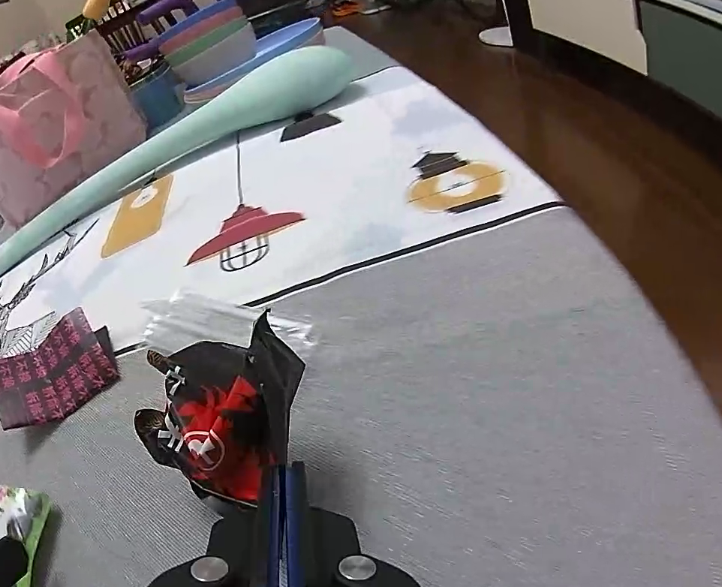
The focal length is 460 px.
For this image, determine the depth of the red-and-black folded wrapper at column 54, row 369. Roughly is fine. Approximately 21 cm.
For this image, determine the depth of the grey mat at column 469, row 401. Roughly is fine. Approximately 16 cm.
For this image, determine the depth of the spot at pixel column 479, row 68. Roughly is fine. Approximately 165 cm.
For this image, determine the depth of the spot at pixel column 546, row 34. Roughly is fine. Approximately 139 cm.
